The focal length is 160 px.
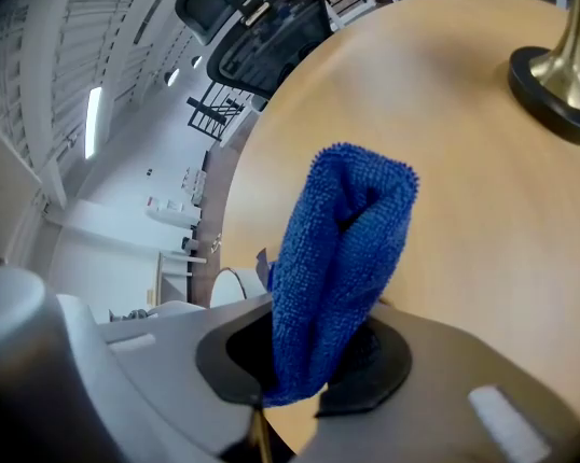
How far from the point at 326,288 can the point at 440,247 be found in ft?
0.367

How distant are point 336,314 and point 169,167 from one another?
433.3 cm

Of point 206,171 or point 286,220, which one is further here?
point 206,171

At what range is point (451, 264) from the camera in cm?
9.3

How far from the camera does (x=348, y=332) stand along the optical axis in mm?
64

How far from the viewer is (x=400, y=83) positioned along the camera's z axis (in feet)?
0.433

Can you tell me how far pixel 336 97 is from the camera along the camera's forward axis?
21.0 cm

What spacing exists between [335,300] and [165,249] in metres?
3.509

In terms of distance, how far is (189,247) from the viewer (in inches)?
108.46

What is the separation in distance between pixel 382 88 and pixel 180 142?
15.342 feet

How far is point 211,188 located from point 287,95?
3.164 m

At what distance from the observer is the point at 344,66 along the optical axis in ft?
0.687

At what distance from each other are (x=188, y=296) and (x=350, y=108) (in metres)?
3.432

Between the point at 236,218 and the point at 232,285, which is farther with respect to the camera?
the point at 236,218

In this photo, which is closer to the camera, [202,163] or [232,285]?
[232,285]

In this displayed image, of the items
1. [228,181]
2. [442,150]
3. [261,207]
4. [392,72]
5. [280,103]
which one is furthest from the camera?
[228,181]

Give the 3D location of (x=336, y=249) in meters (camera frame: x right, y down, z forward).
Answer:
(0.018, 0.007, 0.062)

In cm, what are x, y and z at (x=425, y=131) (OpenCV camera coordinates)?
(13.6, -9.9, 11.4)

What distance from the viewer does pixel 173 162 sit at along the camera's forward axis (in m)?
3.161

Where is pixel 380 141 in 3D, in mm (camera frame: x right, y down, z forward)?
(101, -101, 151)

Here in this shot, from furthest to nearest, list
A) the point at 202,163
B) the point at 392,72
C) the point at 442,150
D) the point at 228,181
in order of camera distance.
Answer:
the point at 202,163 > the point at 228,181 > the point at 392,72 > the point at 442,150

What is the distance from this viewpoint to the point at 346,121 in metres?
0.190

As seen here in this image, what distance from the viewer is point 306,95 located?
10.78 inches
